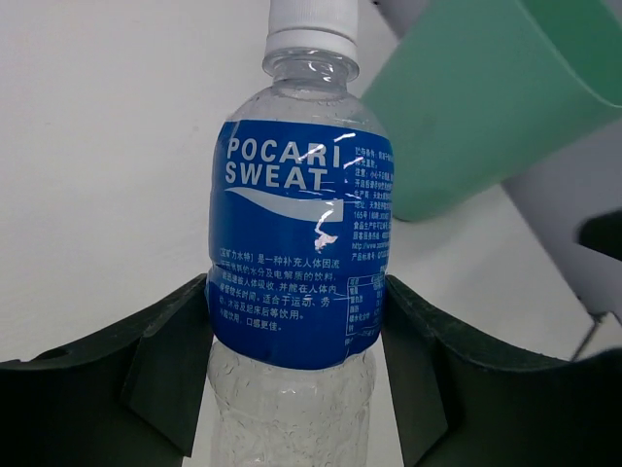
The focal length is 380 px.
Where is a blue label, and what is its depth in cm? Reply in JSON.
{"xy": [301, 208], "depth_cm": 10.8}
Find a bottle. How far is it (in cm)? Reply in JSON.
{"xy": [303, 172], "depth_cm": 10.7}
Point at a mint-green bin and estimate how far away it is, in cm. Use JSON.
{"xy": [493, 83], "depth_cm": 32.2}
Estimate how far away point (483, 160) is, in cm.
37.6
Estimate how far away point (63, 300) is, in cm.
30.8
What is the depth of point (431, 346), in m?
0.082
